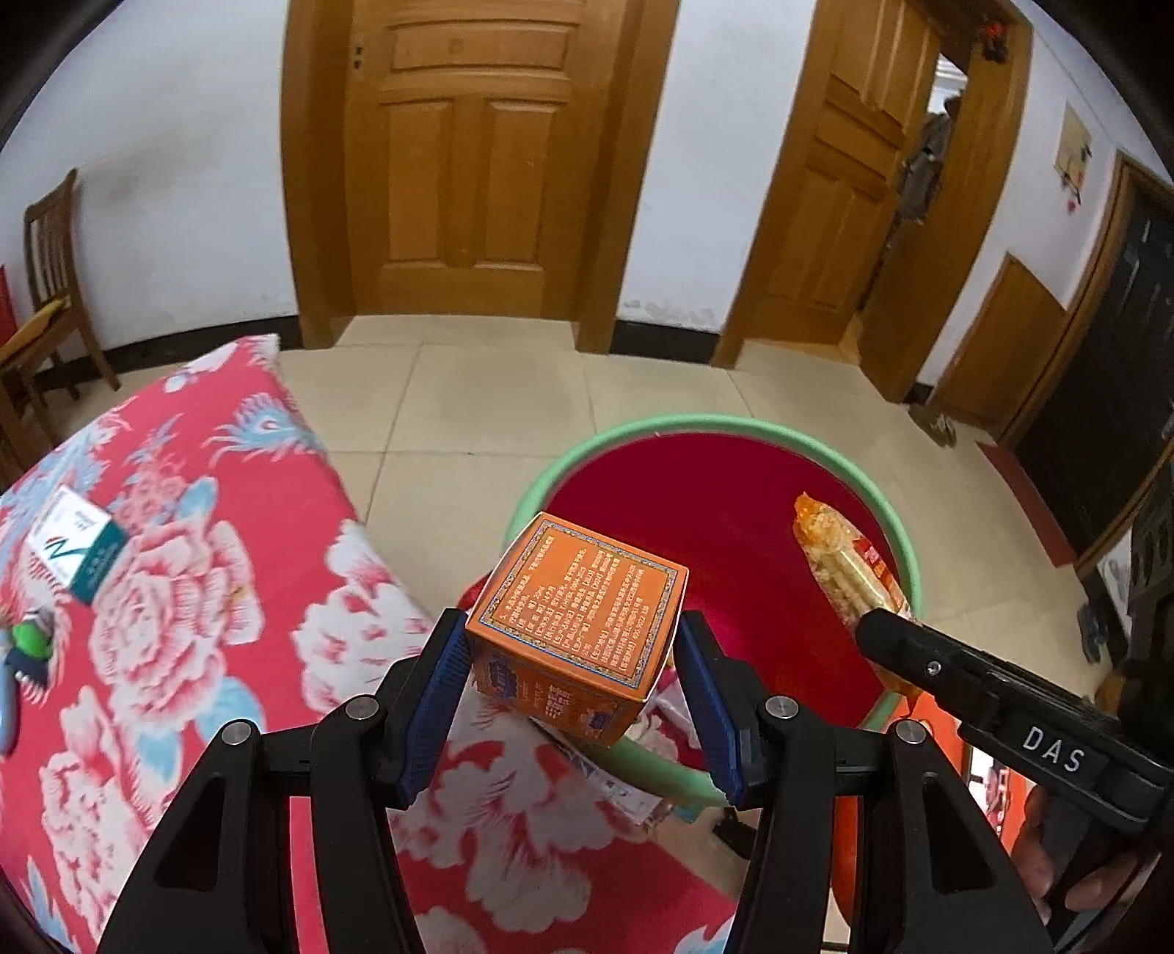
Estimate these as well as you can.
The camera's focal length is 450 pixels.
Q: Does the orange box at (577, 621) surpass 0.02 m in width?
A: yes
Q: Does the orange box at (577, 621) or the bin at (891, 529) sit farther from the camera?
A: bin
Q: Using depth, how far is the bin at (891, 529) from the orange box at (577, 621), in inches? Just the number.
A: 9.3
